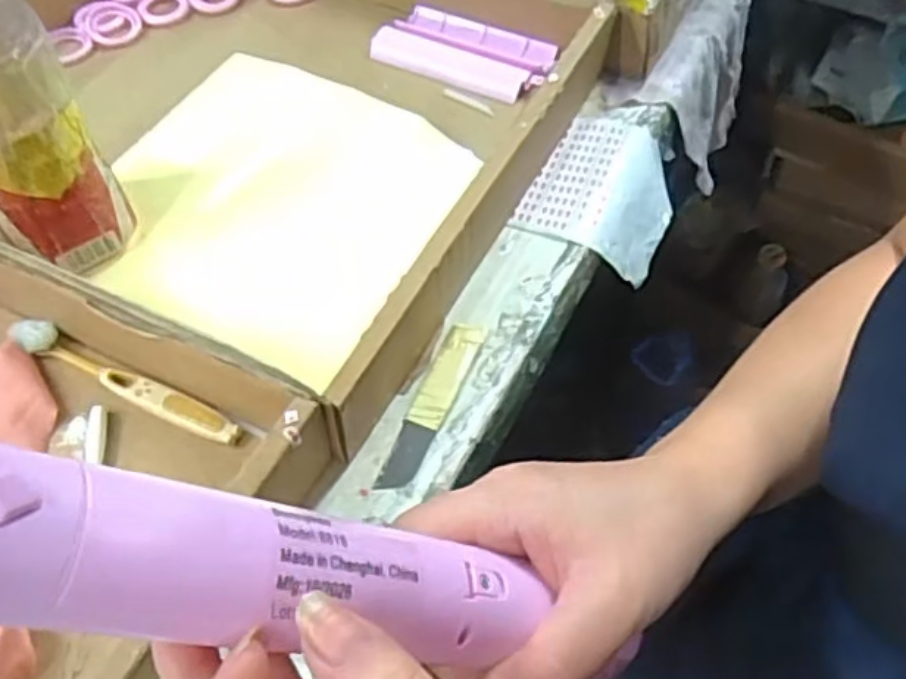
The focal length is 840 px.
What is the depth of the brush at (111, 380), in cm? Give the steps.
Edges: (13, 324), (240, 438)
True span across the line of sight ~ 12.9 cm
Span in pixels = sqrt((240 - 13)**2 + (438 - 324)**2) = 254 px
Depth = focal length * true span / span in pixels = 840 * 12.9 / 254 = 42.7 cm
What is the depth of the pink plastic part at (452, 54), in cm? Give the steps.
Edges: (378, 28), (545, 78)
True span across the line of sight ~ 12.1 cm
Span in pixels = sqrt((545 - 378)**2 + (78 - 28)**2) = 174 px
Depth = focal length * true span / span in pixels = 840 * 12.1 / 174 = 58.4 cm
